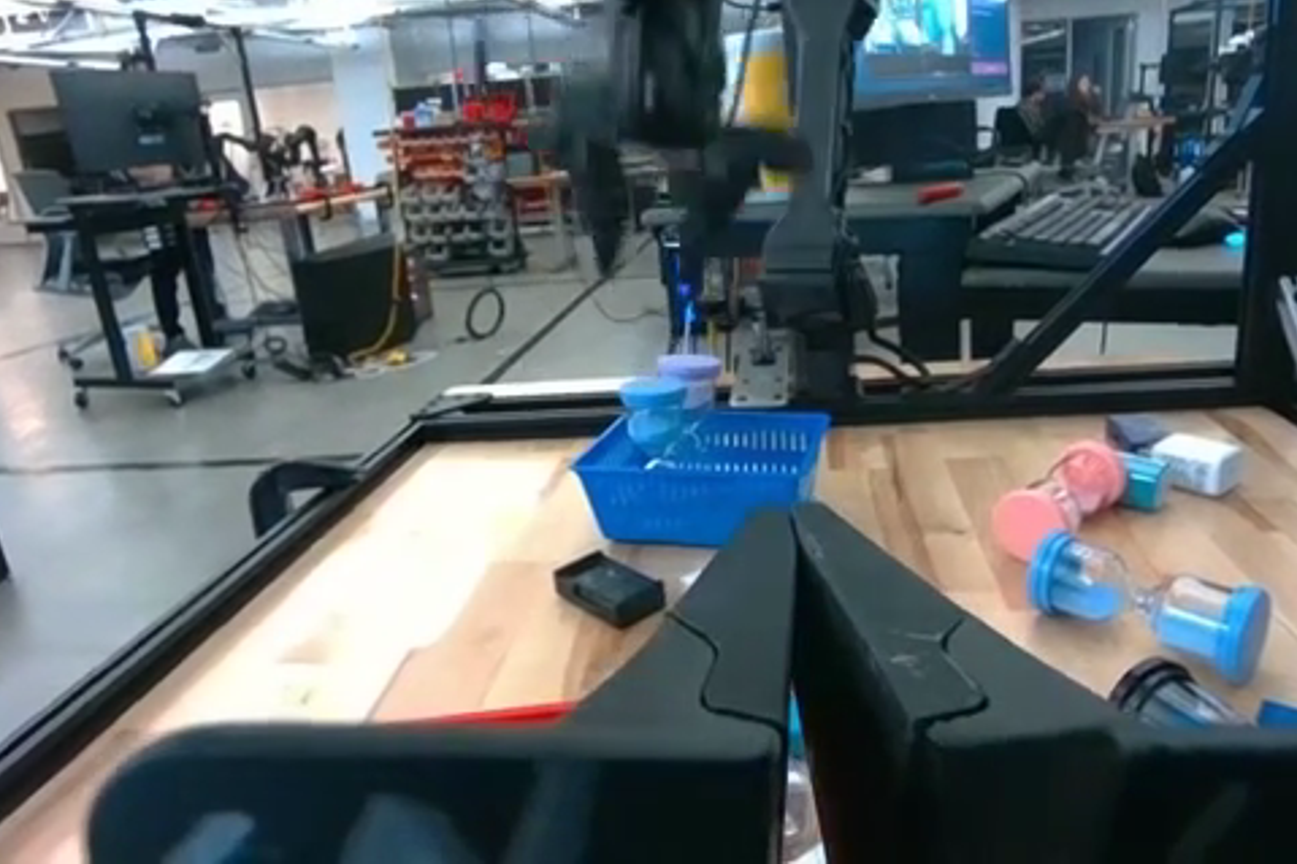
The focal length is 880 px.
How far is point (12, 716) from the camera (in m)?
1.864
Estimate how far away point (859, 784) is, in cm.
7.3
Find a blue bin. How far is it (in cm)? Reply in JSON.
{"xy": [686, 515], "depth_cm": 55.3}
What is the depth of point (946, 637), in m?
0.070
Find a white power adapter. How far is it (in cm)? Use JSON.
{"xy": [1203, 459], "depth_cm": 57.1}
